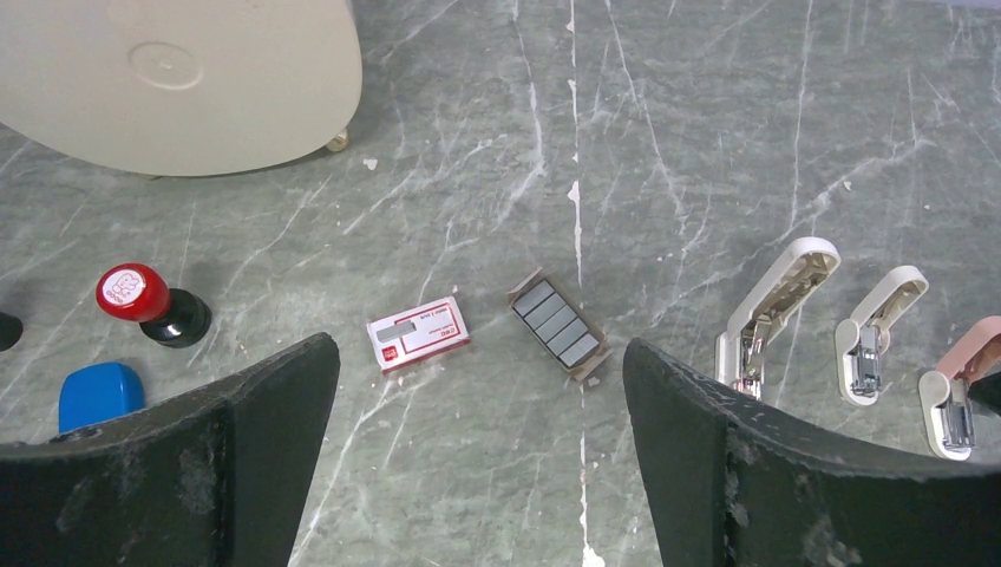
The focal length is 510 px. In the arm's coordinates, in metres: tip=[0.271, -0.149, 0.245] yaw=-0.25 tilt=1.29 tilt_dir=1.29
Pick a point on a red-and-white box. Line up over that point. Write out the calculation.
Red-and-white box: pixel (411, 336)
Where the gripper would land: (454, 438)
Offset right in the image ≈ -0.035 m
Offset up in the image ≈ 0.069 m
Image right, in the arm's axes = (cos(yaw), sin(yaw)) = (cos(-0.25), sin(-0.25)) = (0.969, -0.247)
Image up, in the arm's axes = (-sin(yaw), cos(yaw)) = (0.247, 0.969)
Move = offset right · image right + offset up · image up = -0.035 · (0.969, -0.247) + 0.069 · (0.247, 0.969) = (-0.017, 0.076) m
Target = tip + move = (0.271, -0.149) + (-0.017, 0.076) = (0.254, -0.073) m
Length of the move = √((-0.017)² + 0.076²) = 0.078 m
Already lined up (within 0.02 m)? 0.078 ≥ 0.02, so no
